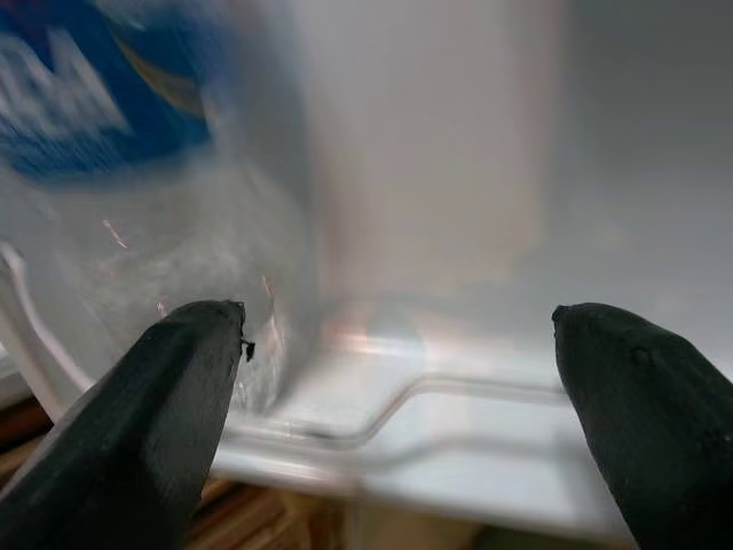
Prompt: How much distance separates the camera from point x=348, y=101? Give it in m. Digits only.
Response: 0.13

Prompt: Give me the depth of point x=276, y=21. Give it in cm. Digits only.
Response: 12

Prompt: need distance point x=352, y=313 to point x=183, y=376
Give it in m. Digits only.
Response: 0.10

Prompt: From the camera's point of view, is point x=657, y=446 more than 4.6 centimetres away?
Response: Yep

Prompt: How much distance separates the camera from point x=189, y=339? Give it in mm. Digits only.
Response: 74

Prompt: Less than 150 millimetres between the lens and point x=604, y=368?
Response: Yep

